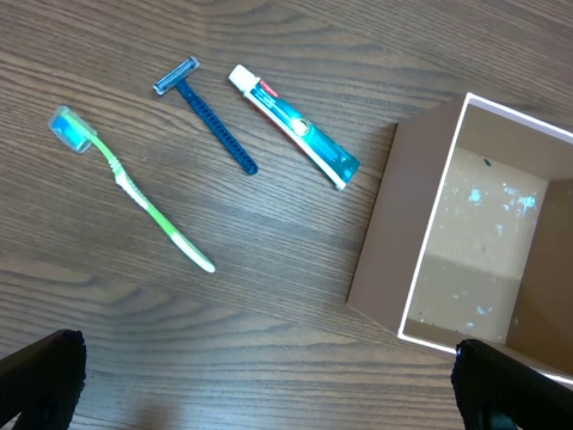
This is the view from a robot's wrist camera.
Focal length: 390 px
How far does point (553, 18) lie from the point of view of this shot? Approx. 0.424 m.
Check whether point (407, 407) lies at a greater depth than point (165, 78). Yes.
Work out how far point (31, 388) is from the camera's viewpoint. Approx. 0.073 m.
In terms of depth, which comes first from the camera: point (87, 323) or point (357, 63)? Point (87, 323).
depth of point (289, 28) Approx. 0.362 m.
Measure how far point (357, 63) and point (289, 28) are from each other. Approx. 0.073 m.
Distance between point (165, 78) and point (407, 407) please Approx. 0.388 m.
